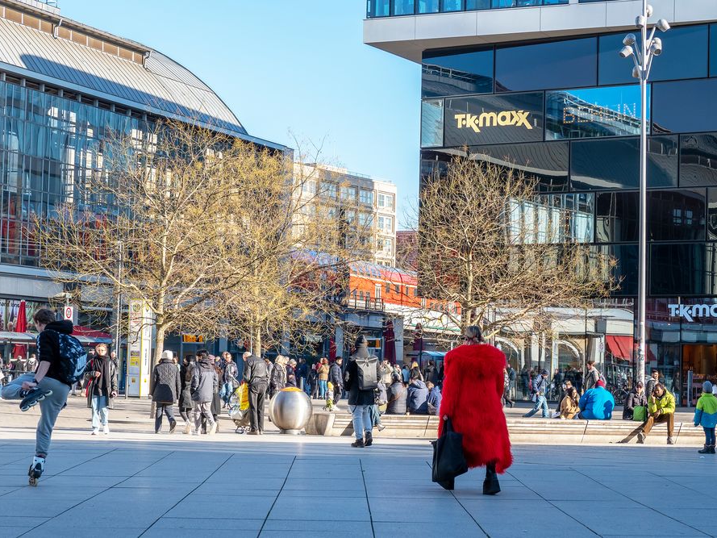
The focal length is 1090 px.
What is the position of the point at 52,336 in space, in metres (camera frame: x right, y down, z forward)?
(-3.02, 0.67, 10.75)

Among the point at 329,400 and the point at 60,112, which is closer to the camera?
the point at 329,400

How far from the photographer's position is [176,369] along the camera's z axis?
2061cm

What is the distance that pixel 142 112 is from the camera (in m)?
72.2

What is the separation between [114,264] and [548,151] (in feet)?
56.8

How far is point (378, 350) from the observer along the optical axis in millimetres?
62640

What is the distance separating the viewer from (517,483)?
1183 centimetres

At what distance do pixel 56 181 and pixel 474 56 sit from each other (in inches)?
1201

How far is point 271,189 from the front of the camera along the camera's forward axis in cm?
3660

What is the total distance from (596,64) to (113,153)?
18772 millimetres

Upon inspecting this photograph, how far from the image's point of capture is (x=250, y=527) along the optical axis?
8.16 meters

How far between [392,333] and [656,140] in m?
25.7

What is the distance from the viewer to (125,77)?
245 ft

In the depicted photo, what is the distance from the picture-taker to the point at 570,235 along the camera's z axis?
42.0 meters

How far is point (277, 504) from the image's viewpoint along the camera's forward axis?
9.55 m

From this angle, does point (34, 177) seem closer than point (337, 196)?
No

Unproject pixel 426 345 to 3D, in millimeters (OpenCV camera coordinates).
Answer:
(4226, 4780, 68046)

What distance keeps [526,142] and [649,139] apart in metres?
4.74

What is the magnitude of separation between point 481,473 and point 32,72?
54953 mm

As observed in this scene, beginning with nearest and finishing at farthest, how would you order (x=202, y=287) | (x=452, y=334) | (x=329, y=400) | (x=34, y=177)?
1. (x=329, y=400)
2. (x=202, y=287)
3. (x=452, y=334)
4. (x=34, y=177)

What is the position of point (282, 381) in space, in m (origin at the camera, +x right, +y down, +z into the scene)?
(-2.00, 2.98, 28.73)

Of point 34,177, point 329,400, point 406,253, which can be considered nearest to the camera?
point 329,400

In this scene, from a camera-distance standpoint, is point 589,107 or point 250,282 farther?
point 589,107
